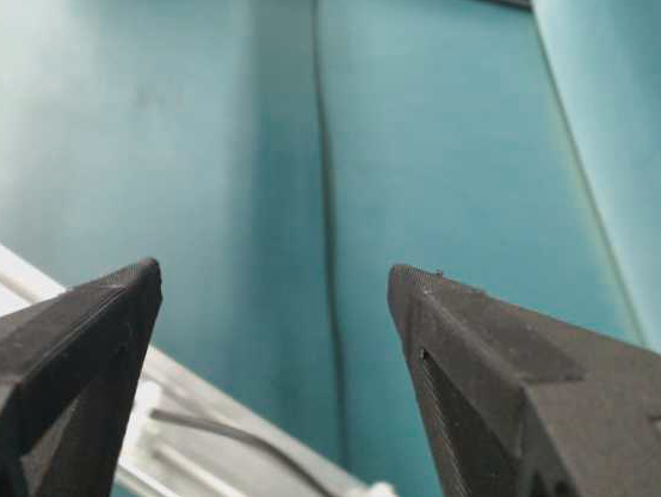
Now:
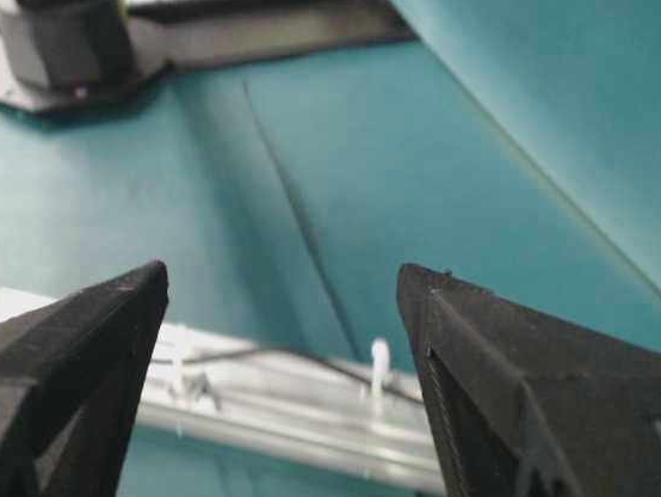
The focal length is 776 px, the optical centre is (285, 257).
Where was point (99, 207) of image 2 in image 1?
[94, 106]
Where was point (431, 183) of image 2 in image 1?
[488, 220]
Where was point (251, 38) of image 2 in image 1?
out of view
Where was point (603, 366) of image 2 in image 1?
on the gripper
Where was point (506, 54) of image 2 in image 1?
[631, 91]
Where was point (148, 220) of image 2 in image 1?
[148, 148]
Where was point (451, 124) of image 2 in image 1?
[533, 146]
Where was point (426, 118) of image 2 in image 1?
[507, 126]
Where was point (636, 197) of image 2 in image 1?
out of view
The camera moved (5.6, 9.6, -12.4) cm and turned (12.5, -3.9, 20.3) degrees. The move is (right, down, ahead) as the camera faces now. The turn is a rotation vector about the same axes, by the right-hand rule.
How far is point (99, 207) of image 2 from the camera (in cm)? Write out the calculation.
Same point in image 1: (94, 106)
Lens distortion: small
Without the rotation = (94, 106) rotated by (-12.5, 3.9, -20.3) degrees = (140, 339)
Shift in y = 339 - 207 = 132 px
Pixels from centre = 339 - 257 = 82 px
Depth = (focal length · move down - pixels from centre · move ahead) / shift = (776 · 9.6 - 82 · (-12.4)) / 132 = (7449.6 - (-1016.8)) / 132 = 8466.4 / 132 = 64.1 cm
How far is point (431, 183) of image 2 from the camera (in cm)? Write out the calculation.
Same point in image 1: (488, 220)
Lens distortion: small
Without the rotation = (488, 220) rotated by (-12.5, 3.9, -20.3) degrees = (549, 308)
Shift in y = 308 - 183 = 125 px
Pixels from centre = 308 - 257 = 51 px
Depth = (focal length · move down - pixels from centre · move ahead) / shift = (776 · 9.6 - 51 · (-12.4)) / 125 = (7449.6 - (-632.4)) / 125 = 8082 / 125 = 64.7 cm
